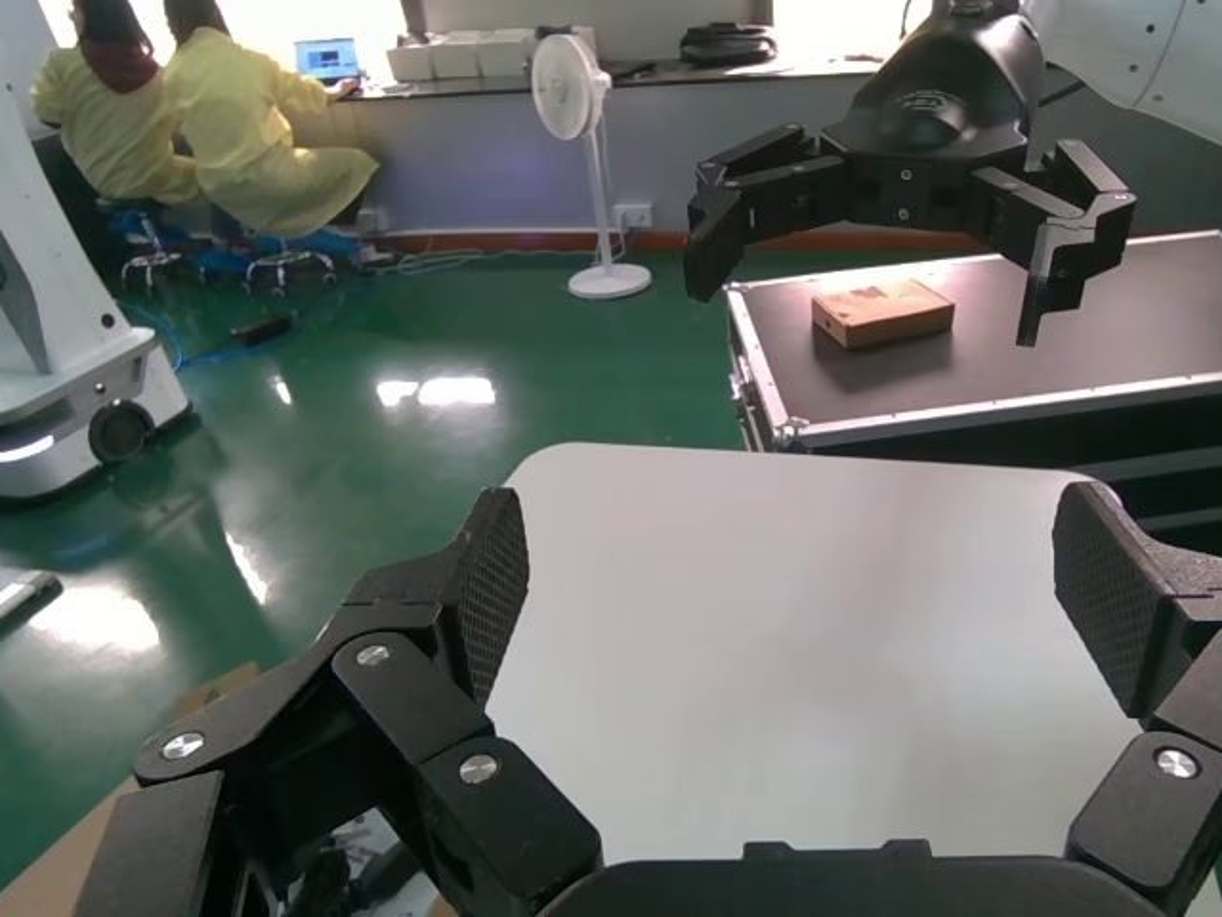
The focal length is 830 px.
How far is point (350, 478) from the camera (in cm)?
234.1
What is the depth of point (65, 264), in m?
2.29
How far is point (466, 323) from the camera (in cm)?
321.8
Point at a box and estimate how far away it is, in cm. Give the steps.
Position in the image: (883, 314)
Edge pixels: (817, 324), (952, 302)
Apparent size = sqrt((952 - 817)^2 + (324 - 302)^2) = 137 px
Physical size ≈ 26.9 cm
Distance = focal length * physical size / apparent size = 830 * 26.9 / 137 = 163.0 cm
